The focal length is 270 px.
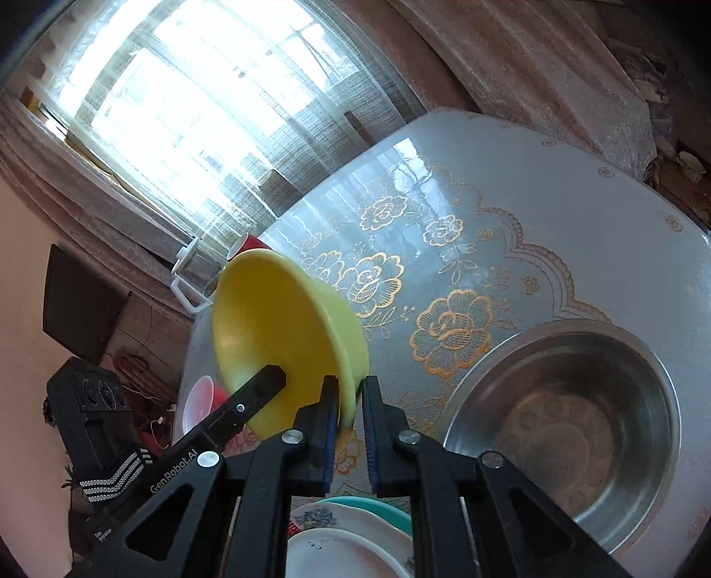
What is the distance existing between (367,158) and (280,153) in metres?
0.42

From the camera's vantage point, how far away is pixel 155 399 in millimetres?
1626

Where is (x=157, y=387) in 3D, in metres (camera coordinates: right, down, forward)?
(-1.410, 0.566, 1.587)

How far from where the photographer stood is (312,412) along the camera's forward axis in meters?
0.09

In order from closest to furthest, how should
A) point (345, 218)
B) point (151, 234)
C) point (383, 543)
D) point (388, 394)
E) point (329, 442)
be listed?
point (329, 442)
point (383, 543)
point (388, 394)
point (345, 218)
point (151, 234)

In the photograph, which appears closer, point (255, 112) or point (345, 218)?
point (345, 218)

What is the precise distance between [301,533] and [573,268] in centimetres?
35.1

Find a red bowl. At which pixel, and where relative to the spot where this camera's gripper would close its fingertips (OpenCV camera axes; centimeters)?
[200,403], offset (-26.6, 12.9, 28.6)

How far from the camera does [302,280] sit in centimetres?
10.7

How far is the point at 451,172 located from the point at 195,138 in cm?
88.7

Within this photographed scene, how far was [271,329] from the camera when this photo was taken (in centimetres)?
15.3

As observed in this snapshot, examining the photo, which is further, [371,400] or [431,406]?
[431,406]

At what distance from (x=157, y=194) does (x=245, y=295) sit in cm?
106.9

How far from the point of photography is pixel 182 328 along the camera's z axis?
4.179 ft

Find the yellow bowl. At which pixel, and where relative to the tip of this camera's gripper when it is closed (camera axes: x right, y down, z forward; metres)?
(276,329), offset (-0.043, -0.025, 0.023)

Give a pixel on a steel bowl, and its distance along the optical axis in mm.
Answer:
(565, 427), 143 mm

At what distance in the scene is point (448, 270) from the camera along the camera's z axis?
0.29 m

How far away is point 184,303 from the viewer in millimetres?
582

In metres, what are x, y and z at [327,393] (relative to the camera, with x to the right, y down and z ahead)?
(-0.008, 0.031, 0.096)

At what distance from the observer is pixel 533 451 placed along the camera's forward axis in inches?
5.88
